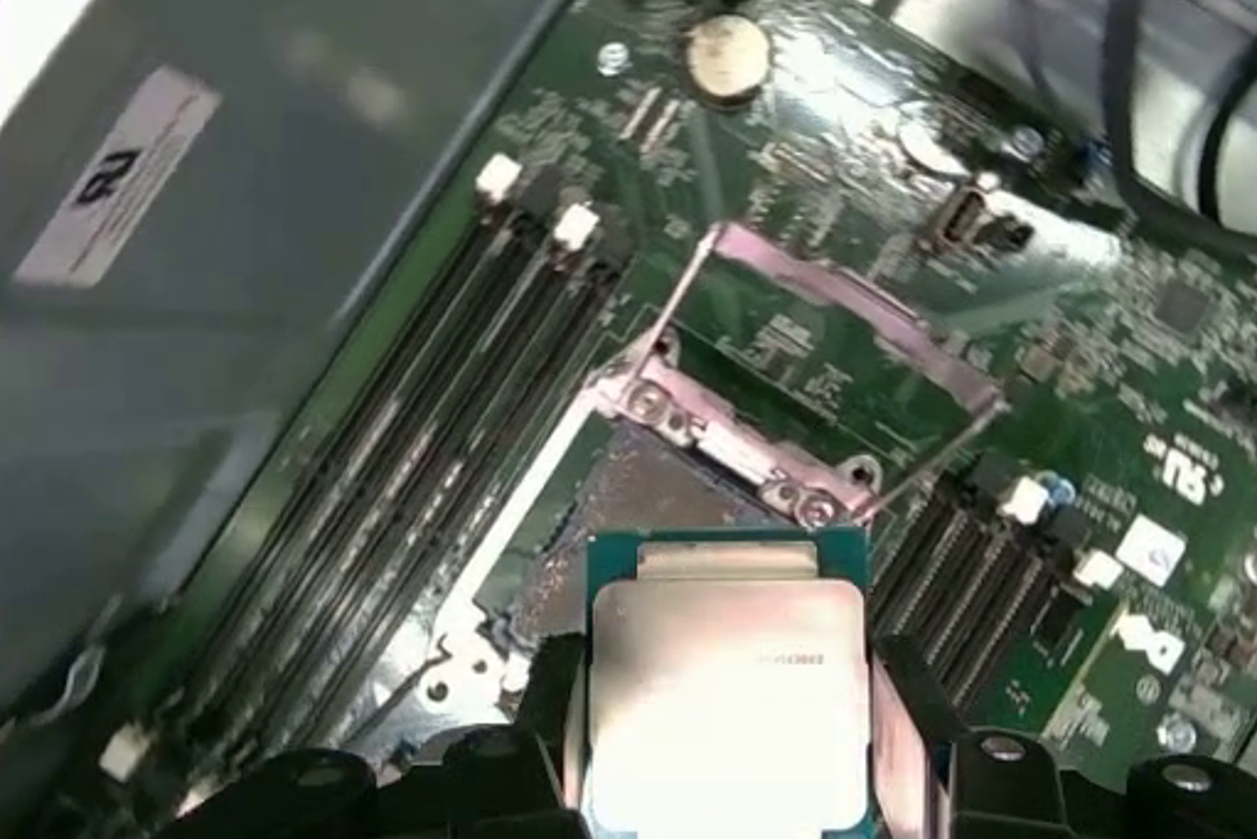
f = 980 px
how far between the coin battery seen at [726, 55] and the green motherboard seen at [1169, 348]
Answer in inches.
I get 5.0 inches.
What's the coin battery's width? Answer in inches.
roughly 0.8 inches
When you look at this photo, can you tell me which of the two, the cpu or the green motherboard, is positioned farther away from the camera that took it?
Probably the green motherboard.
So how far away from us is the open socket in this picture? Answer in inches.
It's 8.8 inches away.
